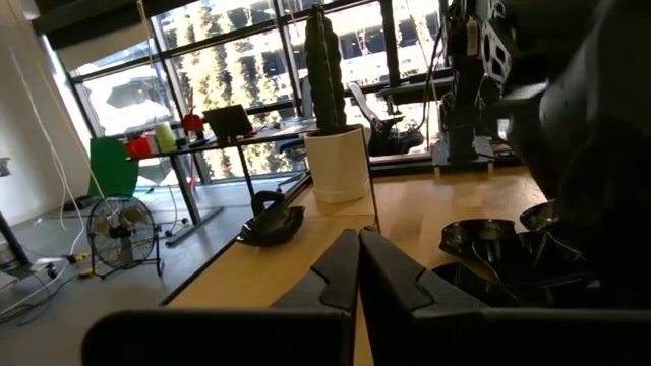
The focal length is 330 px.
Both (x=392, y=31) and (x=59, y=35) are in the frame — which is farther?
(x=59, y=35)

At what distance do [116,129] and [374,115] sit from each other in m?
3.040

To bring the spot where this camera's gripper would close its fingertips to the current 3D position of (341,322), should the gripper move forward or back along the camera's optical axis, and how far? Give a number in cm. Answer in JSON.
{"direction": "back", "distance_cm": 7.4}

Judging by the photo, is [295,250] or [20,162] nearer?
[295,250]

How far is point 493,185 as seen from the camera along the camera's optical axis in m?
0.613

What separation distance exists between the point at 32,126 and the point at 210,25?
2002 mm

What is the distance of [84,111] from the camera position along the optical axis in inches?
140.98

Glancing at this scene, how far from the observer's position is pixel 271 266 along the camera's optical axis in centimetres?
42.7

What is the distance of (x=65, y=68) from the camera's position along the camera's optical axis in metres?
3.364

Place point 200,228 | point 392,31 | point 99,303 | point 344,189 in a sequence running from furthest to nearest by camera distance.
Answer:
point 200,228 > point 99,303 > point 392,31 > point 344,189

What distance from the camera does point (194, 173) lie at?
364.6cm

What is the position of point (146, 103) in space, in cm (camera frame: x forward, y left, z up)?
(356.6, 198.1, 90.3)

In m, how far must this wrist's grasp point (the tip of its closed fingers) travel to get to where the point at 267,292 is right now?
0.297

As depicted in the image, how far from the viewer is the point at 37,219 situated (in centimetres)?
329.4

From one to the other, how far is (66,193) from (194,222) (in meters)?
1.829

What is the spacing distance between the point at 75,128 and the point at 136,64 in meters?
0.912

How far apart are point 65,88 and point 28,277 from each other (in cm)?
214.2

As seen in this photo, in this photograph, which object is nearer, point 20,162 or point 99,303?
point 99,303

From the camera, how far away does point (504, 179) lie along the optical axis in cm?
62.9

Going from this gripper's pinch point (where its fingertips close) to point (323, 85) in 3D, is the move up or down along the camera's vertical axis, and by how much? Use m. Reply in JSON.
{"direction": "up", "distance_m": 0.204}

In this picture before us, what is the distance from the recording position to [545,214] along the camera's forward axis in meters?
0.448

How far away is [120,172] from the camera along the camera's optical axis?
2.749m

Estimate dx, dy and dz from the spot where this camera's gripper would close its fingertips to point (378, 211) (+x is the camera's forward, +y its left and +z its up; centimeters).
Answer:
(48.7, -8.1, -2.8)

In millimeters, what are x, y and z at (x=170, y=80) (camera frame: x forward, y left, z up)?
(3456, 1671, 1111)

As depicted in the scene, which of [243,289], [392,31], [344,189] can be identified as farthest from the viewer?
[392,31]

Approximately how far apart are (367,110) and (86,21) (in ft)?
9.446

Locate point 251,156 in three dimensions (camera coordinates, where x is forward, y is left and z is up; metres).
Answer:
(3.533, 0.823, 0.321)
